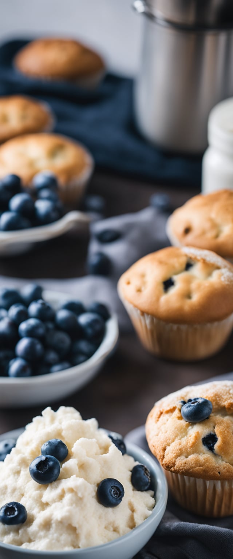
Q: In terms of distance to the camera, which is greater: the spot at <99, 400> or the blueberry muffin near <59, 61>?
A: The blueberry muffin near <59, 61>.
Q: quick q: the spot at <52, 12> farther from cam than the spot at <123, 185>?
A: Yes.
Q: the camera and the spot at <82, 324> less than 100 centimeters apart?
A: Yes.
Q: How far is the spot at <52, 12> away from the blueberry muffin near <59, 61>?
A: 14.5 centimeters.
